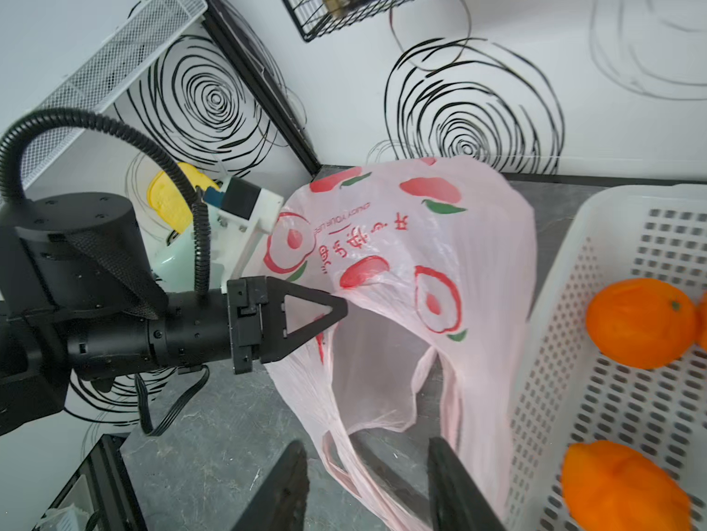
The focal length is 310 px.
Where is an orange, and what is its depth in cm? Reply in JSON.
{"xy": [639, 314], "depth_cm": 26.1}
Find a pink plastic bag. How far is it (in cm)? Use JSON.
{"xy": [412, 237], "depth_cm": 24.6}
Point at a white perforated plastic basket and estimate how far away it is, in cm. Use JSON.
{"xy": [698, 414], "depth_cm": 26.7}
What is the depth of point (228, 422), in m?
0.502
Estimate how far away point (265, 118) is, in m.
0.728
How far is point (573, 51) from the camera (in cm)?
36.2
